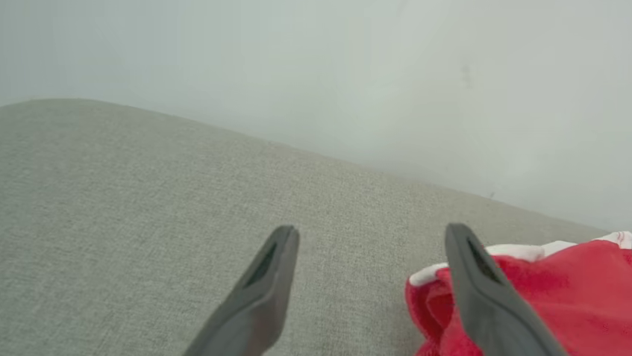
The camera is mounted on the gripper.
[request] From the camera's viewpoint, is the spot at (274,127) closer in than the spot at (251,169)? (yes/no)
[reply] no
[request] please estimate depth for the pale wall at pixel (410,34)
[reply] about 450 mm
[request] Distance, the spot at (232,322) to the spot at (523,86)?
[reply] about 505 mm
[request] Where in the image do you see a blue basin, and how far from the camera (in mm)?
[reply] not visible
